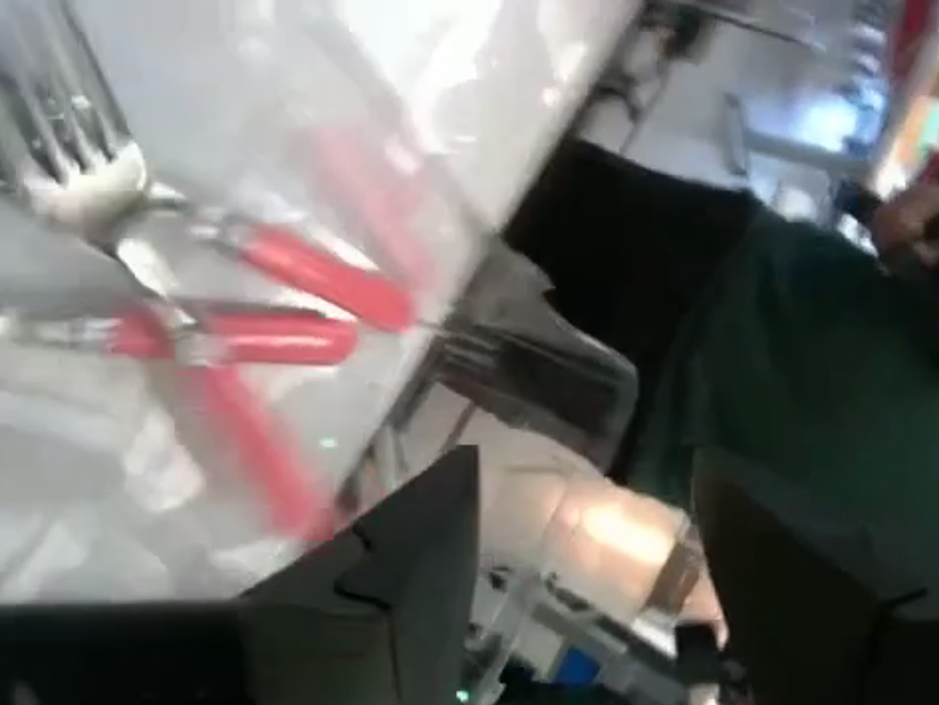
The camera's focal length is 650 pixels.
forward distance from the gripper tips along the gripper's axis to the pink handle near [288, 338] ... 6.2 in
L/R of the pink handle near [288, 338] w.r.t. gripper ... Left
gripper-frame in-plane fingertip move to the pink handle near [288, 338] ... 4.4 in left, then 1.0 in down
